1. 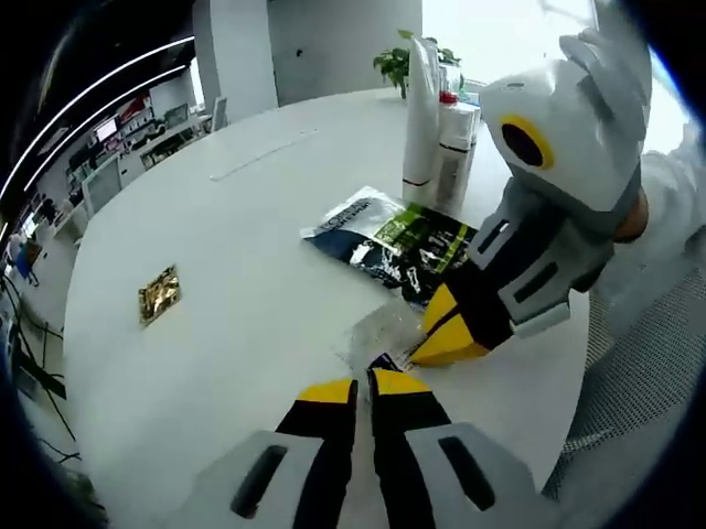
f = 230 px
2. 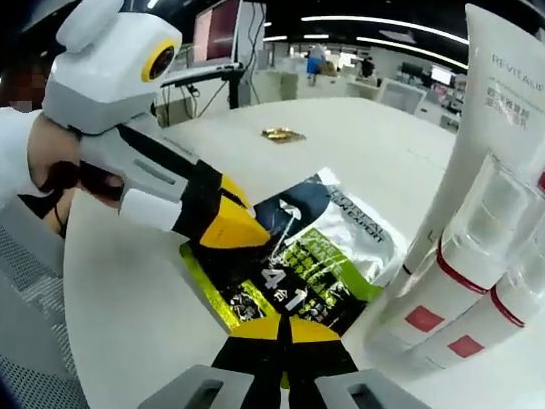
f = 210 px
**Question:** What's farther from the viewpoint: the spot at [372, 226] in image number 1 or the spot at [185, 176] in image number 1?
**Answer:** Farther: the spot at [185, 176] in image number 1

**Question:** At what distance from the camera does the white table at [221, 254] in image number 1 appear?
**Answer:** Approximately 22.3 cm.

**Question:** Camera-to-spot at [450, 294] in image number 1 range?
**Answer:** The camera is 13.1 cm from the spot at [450, 294] in image number 1.

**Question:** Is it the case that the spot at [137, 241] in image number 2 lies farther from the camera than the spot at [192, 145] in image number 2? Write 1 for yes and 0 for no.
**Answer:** 0

